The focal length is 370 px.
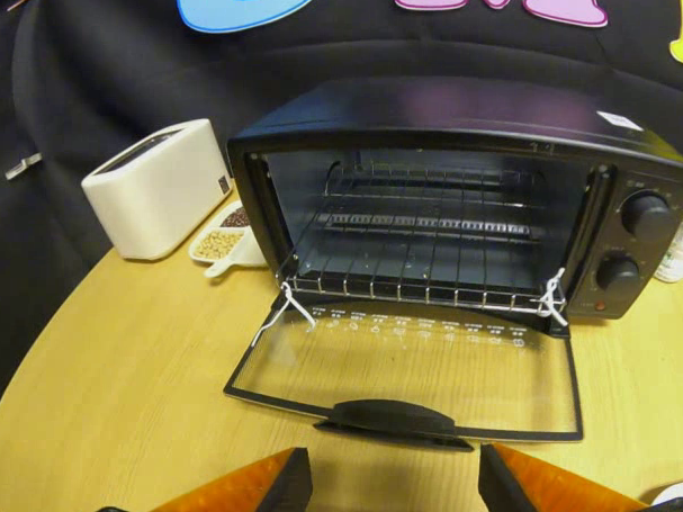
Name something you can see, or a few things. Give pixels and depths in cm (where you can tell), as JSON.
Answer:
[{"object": "wire rack", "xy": [422, 270]}, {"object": "smooth cream rounded-box toaster", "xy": [158, 186], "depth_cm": 42.0}, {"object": "boxy black metal toaster oven", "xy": [456, 203]}, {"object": "round light-wood table", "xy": [118, 389], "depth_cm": 31.0}]

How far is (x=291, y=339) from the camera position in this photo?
0.33 m

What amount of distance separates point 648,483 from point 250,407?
0.34 m

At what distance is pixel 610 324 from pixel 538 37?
0.54 metres

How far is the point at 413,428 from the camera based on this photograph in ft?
0.72

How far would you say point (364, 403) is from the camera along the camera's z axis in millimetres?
244

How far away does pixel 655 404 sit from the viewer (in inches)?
7.84

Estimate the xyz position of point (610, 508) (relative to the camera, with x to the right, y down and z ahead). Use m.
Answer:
(0.073, 0.080, 0.058)

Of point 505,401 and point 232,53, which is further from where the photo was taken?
point 232,53

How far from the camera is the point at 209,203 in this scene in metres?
0.52

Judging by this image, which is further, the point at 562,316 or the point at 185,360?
the point at 185,360

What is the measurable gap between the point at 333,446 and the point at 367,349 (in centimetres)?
10.1

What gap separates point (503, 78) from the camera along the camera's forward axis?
514mm

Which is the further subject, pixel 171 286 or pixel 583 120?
pixel 171 286

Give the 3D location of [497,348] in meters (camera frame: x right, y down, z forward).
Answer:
(0.132, 0.088, 0.283)

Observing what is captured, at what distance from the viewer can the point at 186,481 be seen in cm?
22.6

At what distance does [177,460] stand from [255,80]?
658 mm

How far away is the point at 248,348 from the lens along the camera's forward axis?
30.7 centimetres
